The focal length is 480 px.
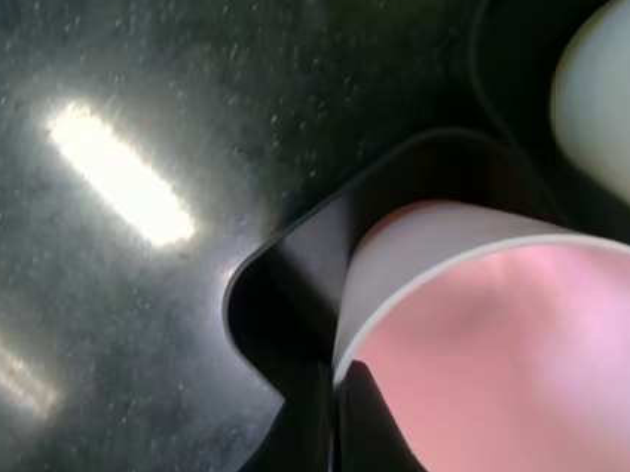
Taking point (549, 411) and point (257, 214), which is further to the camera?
point (257, 214)

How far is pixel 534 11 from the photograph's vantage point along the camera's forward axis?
147mm

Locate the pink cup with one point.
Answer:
(541,364)

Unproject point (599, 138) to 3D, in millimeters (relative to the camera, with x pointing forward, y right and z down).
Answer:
(130, 77, -26)

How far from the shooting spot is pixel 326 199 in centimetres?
16.0

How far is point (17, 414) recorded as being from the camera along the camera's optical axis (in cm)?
17.8

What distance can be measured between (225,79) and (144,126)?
0.03 metres

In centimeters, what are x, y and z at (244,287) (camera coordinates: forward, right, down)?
(16.8, -2.5, 1.8)

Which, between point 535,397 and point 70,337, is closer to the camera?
point 535,397

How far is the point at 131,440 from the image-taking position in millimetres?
184

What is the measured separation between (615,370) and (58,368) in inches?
6.98

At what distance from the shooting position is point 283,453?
2.66 inches

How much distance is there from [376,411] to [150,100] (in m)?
0.12

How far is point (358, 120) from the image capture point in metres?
0.15

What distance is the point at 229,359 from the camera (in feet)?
0.58

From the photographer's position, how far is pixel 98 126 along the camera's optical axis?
0.15 metres

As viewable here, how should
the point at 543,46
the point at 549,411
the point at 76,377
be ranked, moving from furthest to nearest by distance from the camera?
the point at 76,377 > the point at 543,46 > the point at 549,411
